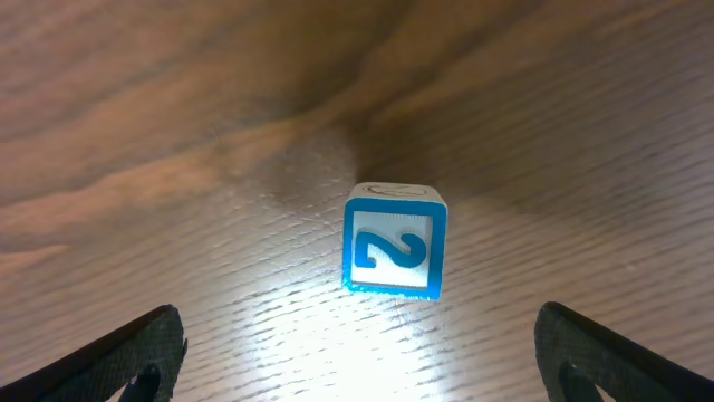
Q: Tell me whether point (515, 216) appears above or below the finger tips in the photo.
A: above
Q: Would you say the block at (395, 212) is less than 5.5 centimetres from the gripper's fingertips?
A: yep
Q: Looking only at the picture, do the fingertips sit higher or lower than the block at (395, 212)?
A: lower
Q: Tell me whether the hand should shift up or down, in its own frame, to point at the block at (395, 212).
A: up
